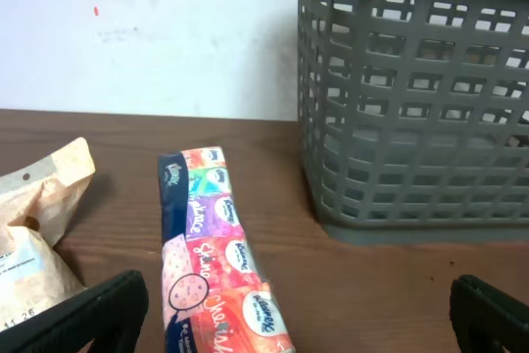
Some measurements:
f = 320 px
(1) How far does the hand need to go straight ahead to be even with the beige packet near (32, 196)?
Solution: 16.8 centimetres
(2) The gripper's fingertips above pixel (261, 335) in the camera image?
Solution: yes
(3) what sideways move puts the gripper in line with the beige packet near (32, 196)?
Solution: left: 23.3 centimetres
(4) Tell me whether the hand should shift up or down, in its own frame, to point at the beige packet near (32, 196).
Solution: down
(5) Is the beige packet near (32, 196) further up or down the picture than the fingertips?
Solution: up
